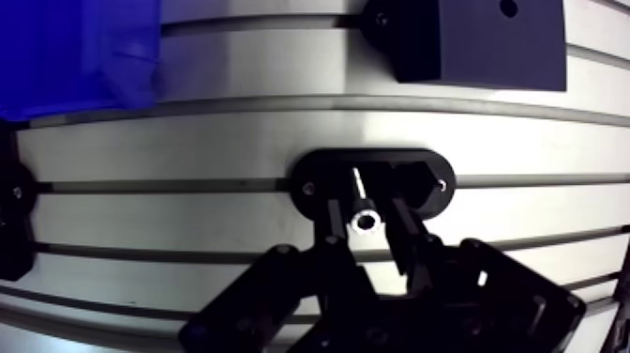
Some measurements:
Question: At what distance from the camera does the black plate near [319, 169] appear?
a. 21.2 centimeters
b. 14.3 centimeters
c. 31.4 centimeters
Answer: a

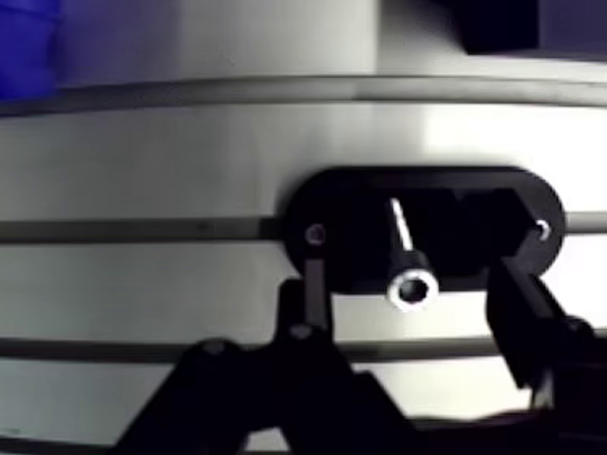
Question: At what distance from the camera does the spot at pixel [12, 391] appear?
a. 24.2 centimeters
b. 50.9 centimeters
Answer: a

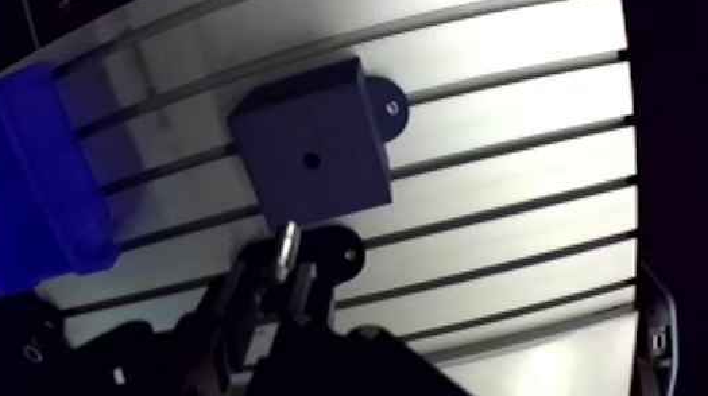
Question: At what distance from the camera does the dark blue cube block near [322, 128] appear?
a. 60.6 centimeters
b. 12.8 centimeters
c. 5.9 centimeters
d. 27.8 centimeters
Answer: d

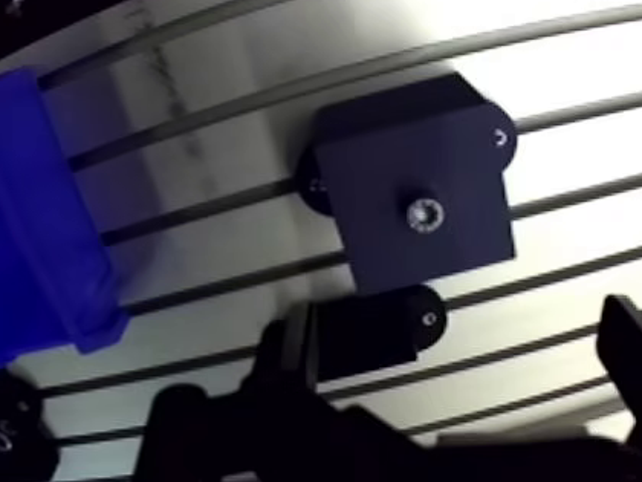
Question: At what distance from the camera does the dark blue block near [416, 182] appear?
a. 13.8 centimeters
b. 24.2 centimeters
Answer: b

